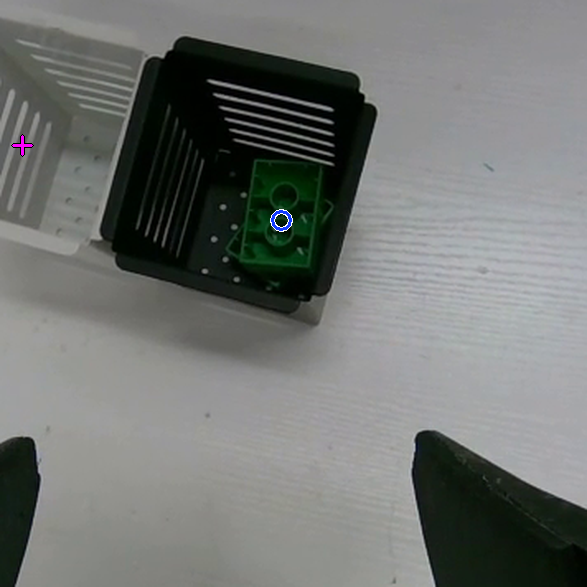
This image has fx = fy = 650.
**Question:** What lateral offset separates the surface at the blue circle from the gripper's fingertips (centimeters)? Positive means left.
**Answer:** -2.1

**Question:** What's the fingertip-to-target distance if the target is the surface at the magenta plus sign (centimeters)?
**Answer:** 22.6

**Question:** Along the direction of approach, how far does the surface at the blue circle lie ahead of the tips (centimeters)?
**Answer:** 15.1

